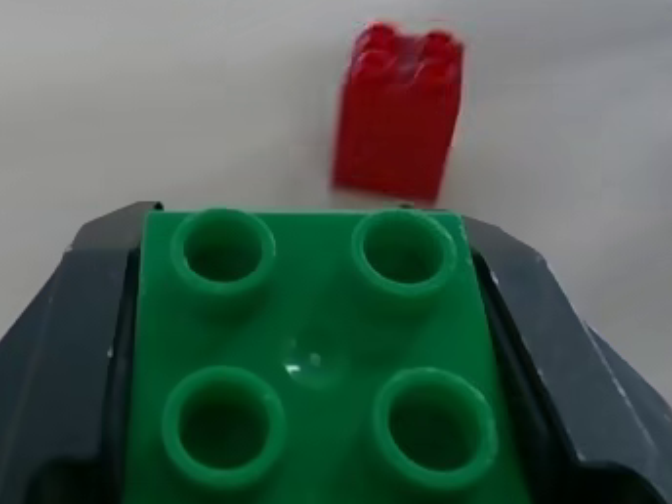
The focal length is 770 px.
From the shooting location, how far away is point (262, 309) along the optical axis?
7.1 centimetres

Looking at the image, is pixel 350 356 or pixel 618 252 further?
pixel 618 252

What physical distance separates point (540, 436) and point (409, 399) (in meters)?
0.01

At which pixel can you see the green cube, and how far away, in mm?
(313,393), 68 mm

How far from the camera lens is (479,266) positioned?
0.266 ft

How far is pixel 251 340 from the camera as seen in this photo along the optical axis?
0.07 m

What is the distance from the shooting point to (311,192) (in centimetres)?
23.4

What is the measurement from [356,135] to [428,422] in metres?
0.16

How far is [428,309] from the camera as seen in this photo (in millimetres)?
73

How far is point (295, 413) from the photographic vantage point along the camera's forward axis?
2.63 inches

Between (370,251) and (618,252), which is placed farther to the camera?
(618,252)

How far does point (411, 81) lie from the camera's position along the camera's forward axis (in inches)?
8.34

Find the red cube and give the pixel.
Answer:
(401,110)

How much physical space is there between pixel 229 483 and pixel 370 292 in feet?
0.07

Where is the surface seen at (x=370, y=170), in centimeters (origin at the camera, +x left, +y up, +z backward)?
(-1.0, 2.4, -23.1)

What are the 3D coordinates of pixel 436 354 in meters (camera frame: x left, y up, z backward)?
(-0.009, -0.009, -0.071)

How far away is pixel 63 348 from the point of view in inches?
2.54
